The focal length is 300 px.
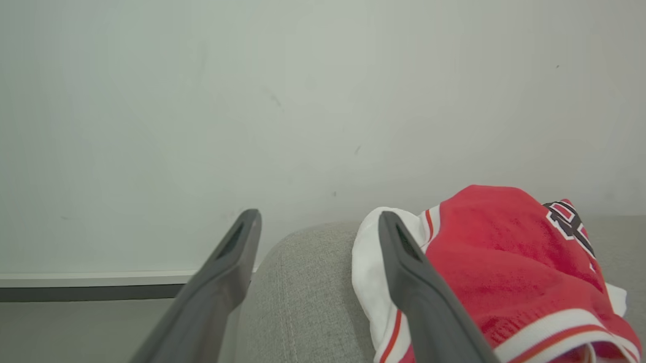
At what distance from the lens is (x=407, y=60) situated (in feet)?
1.639

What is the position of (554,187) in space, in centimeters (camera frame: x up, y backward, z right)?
(-1.3, -67.4, 53.4)

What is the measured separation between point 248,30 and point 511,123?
0.508 m

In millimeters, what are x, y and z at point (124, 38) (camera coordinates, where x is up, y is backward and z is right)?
(197, -418, -274)

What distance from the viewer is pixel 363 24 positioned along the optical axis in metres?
0.465

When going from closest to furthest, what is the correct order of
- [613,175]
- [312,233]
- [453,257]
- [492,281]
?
[492,281], [453,257], [312,233], [613,175]

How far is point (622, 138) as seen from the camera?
2.115 ft

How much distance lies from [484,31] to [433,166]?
0.243 meters

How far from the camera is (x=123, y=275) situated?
0.561m

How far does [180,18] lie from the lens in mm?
421

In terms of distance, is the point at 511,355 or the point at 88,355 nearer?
the point at 511,355

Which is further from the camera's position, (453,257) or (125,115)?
(125,115)

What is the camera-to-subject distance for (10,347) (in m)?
0.460

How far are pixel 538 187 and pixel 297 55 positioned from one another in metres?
0.603

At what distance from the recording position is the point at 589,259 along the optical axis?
7.09 inches

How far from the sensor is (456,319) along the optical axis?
66mm

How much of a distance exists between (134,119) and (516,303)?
1.725 feet

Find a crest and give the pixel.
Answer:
(567, 216)

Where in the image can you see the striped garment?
(503, 251)
